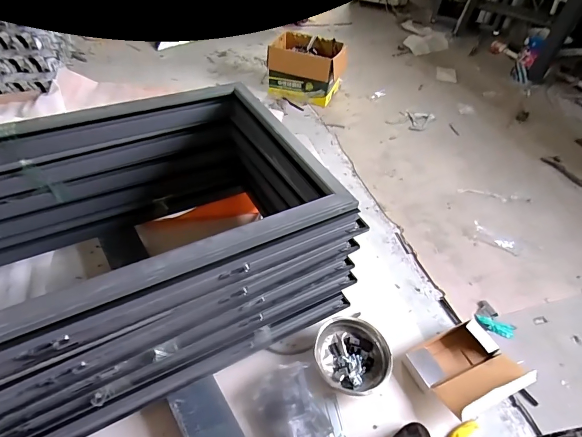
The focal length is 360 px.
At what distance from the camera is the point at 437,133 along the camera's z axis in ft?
5.733

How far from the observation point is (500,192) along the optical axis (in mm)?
1442

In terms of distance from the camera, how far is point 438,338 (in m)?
0.949

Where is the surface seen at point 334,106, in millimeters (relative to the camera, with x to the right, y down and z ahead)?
(223, -573, 1821)

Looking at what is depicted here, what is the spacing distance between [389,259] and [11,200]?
104.5 cm

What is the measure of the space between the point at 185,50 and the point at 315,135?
3.712ft

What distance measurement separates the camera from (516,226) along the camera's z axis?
49.80 inches

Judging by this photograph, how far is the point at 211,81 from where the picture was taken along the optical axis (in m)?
1.881

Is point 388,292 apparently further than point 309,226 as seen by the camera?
Yes

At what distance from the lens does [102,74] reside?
1.853 metres

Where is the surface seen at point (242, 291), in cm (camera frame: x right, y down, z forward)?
(-8.9, 13.4, 65.0)

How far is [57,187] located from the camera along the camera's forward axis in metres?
0.866

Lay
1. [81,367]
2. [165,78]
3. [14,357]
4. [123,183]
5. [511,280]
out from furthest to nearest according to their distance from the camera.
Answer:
[165,78] > [511,280] > [123,183] > [81,367] > [14,357]

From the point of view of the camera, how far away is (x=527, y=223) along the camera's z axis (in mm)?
1293

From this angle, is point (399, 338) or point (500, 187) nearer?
point (399, 338)

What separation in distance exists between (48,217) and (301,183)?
0.675 meters

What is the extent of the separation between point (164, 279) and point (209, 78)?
1.651 metres

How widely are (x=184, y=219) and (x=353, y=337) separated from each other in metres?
0.614

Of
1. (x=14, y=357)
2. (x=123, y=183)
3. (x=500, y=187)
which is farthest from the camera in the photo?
(x=500, y=187)

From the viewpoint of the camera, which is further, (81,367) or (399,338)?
(399,338)

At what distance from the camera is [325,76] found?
1679mm

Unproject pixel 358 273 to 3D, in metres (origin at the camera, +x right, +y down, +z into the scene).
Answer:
(0.213, 0.172, 1.119)

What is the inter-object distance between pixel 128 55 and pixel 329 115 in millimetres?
1273
